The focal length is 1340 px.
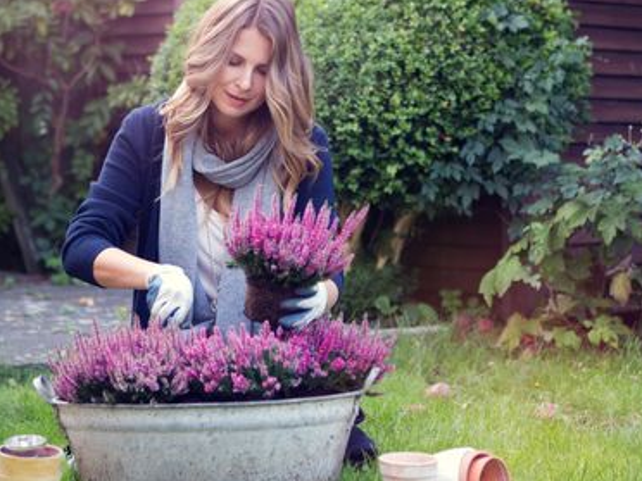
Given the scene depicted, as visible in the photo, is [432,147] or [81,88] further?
[81,88]

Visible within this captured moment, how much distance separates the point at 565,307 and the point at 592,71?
56.6 inches

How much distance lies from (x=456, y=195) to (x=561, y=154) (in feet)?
3.17

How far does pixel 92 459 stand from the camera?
3273mm

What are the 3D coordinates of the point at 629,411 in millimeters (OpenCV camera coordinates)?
(1079, 598, 4695)

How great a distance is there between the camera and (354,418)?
12.3 ft

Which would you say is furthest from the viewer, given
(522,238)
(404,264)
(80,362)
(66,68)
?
(66,68)

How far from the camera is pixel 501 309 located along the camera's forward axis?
6750 millimetres

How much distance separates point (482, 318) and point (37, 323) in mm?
2293

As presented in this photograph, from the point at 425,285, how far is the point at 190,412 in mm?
4417

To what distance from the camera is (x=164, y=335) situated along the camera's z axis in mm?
3295

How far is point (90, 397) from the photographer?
10.7 ft

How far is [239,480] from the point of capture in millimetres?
3218

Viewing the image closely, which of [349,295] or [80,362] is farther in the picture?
[349,295]

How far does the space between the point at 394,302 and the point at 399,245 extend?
46cm

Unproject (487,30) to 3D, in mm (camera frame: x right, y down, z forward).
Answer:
(782, -988, 6249)

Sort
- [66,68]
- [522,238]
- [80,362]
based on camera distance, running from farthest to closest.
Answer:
1. [66,68]
2. [522,238]
3. [80,362]

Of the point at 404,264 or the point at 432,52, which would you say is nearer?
the point at 432,52

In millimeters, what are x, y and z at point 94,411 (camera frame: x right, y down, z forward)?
(-538, 405, 3191)

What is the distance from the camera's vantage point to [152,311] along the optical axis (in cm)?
332

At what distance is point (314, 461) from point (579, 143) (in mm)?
4243

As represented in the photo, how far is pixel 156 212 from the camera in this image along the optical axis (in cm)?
374

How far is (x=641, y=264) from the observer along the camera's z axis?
730cm
